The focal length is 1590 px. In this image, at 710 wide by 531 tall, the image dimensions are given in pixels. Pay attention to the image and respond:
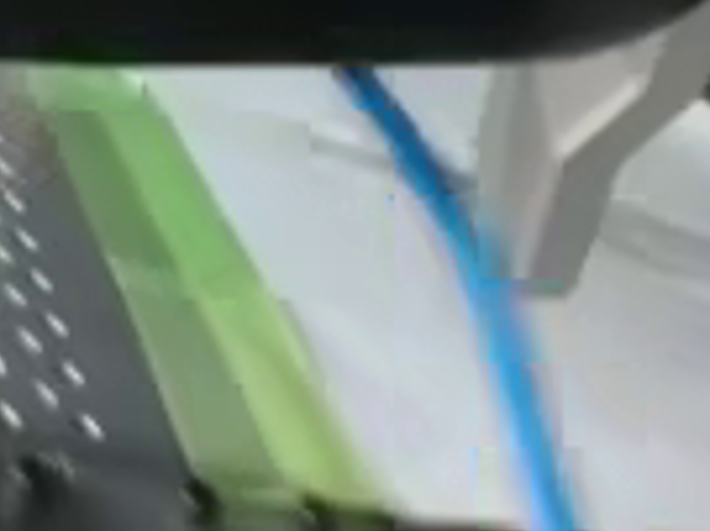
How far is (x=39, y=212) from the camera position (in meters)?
0.44

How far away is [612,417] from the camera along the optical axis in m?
0.49

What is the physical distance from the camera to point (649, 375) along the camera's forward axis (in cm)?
52.7

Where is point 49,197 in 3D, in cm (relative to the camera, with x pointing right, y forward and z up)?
(-8.7, 45.2, 1.9)

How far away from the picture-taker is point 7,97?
0.50 m

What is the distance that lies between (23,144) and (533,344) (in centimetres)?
17.0

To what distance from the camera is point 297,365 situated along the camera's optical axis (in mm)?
429

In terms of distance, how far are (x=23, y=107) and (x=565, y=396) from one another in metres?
0.19

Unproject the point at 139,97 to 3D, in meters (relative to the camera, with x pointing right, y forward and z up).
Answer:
(-0.073, 0.544, 0.058)

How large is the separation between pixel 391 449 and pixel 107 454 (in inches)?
3.36

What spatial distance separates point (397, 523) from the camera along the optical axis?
0.39 meters

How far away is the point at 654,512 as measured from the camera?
0.45 m

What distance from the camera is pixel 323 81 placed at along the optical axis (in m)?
0.64

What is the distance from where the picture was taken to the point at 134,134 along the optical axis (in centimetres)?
51.3

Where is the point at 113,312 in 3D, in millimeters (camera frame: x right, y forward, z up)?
(-62, 411, -13)

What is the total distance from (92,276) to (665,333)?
0.736 ft
